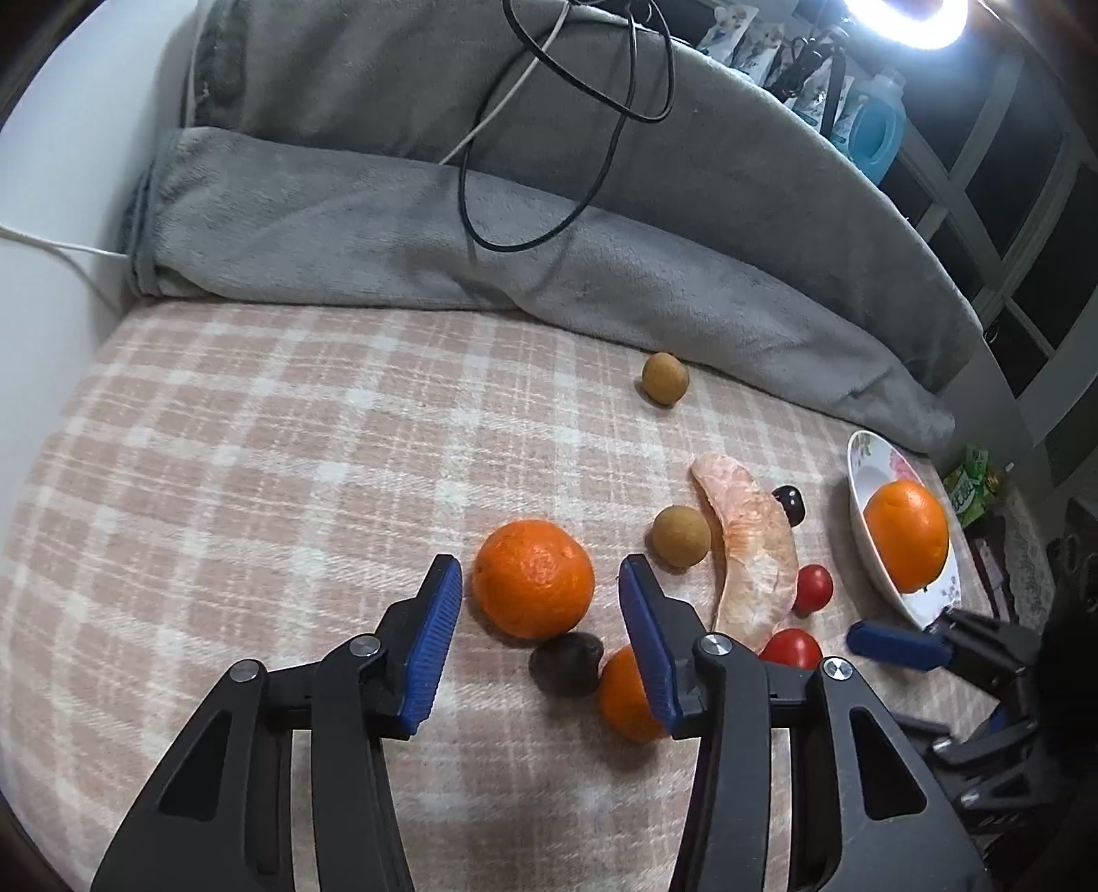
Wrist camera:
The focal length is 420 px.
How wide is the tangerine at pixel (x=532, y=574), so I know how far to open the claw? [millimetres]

It's about 39mm across.

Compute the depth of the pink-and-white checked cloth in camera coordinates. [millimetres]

Maybe 133mm.

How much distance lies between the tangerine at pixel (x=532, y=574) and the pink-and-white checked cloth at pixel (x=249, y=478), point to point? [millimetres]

They're about 112mm apart.

